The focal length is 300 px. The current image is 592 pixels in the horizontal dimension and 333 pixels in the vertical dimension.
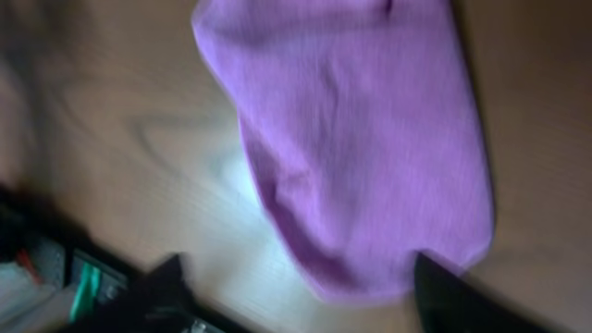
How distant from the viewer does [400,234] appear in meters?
0.231

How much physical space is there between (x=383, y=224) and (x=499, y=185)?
8.6cm

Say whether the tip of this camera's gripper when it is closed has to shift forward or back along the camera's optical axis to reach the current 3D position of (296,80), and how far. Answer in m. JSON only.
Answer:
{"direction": "forward", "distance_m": 0.092}

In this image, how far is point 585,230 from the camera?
0.673 ft

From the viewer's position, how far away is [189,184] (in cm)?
30.0

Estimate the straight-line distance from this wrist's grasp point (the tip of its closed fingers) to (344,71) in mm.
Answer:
136

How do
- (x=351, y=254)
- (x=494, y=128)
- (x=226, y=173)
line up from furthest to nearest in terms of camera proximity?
(x=226, y=173), (x=351, y=254), (x=494, y=128)

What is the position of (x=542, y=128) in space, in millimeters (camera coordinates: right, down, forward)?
(167, -25, 199)

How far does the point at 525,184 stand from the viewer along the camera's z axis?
0.209 m

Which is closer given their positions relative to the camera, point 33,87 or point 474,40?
point 474,40

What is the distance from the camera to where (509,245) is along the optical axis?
0.222 metres

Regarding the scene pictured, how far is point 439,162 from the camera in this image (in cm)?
20.5

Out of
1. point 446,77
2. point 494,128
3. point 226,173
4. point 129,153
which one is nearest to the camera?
point 446,77

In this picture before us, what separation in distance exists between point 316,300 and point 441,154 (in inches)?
6.96

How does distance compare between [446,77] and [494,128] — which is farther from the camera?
[494,128]

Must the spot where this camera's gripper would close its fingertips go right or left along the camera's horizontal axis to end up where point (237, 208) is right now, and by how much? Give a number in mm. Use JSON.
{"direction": "left", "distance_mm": 54}

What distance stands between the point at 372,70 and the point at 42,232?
41.3 cm

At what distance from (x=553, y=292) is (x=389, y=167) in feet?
0.504

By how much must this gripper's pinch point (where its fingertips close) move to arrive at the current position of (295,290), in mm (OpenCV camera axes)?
(2, 87, 195)

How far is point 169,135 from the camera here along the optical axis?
0.293 meters

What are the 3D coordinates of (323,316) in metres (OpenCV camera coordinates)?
(0.029, 0.145, 0.287)

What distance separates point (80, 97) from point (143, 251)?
0.593 feet

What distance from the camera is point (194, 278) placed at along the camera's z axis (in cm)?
32.7

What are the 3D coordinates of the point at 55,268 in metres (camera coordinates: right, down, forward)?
(-0.281, 0.122, 0.351)

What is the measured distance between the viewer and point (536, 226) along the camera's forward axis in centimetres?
21.3

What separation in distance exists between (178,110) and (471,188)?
25.3cm

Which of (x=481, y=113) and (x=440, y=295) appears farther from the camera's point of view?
(x=481, y=113)
